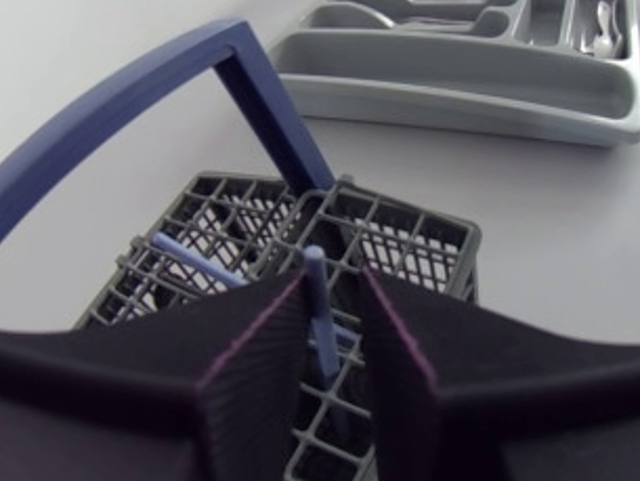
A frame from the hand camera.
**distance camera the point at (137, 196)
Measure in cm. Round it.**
46 centimeters

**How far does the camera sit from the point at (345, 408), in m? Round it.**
0.14 meters

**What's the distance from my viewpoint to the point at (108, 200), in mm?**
473 millimeters

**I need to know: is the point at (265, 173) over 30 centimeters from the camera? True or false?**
true

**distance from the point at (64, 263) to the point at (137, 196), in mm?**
104 millimeters

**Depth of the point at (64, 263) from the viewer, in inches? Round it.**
17 inches

